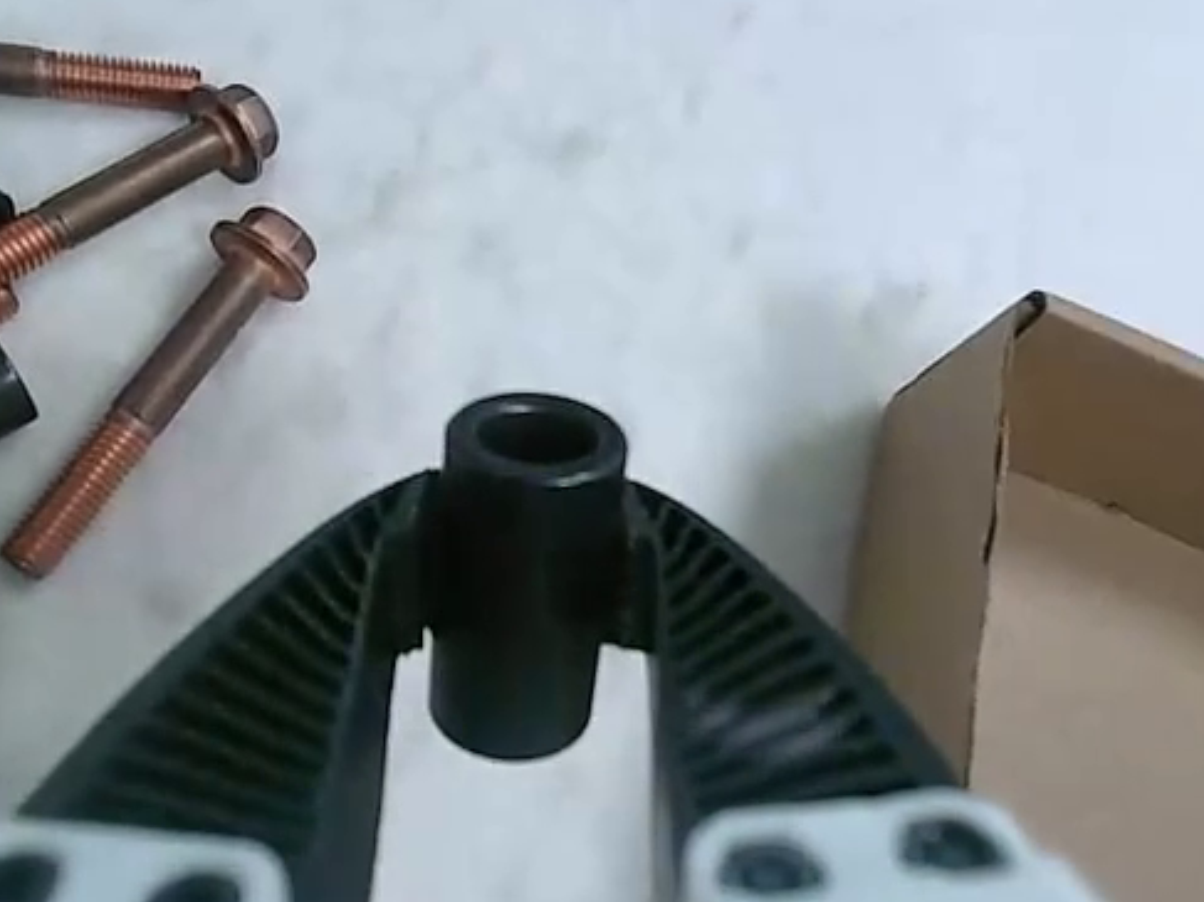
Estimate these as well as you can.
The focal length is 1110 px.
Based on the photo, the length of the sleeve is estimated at 4.3 centimetres.
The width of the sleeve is 2.2 centimetres.
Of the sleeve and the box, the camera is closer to the sleeve.
